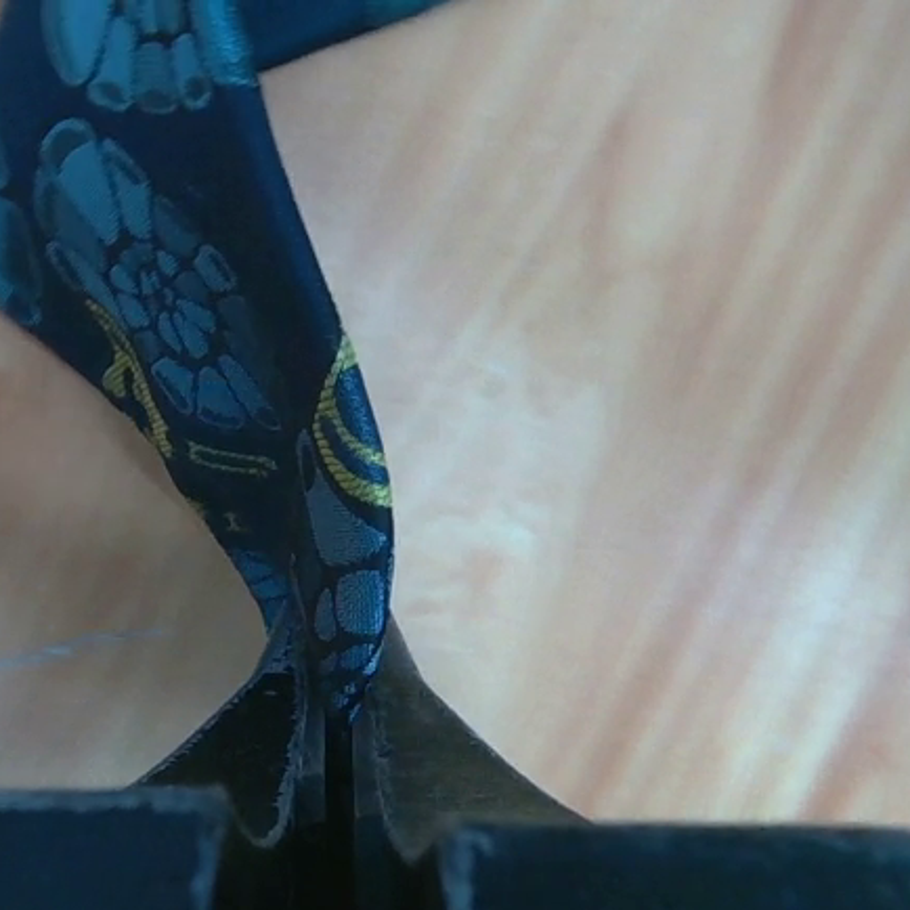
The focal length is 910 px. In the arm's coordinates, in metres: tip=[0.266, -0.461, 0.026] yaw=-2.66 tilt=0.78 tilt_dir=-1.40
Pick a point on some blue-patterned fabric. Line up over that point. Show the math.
Blue-patterned fabric: pixel (120, 221)
Spot straight below the gripper: (327, 605)
Gap right in the image ≈ -0.034 m
Gap up in the image ≈ 0.060 m
Image right, in the arm's axes = (cos(yaw), sin(yaw)) = (cos(-2.66), sin(-2.66)) = (-0.886, -0.463)
Image up, in the arm's axes = (-sin(yaw), cos(yaw)) = (0.463, -0.886)
Move = gap right × image right + gap up × image up = -0.034 × (-0.886, -0.463) + 0.060 × (0.463, -0.886) = (0.058, -0.037) m
New position = tip + move = (0.266, -0.461) + (0.058, -0.037) = (0.324, -0.498) m
Distance to move = √(0.058² + (-0.037)²) = 0.069 m
Lined up before moving (within 0.02 m)? 0.069 ≥ 0.02, so no
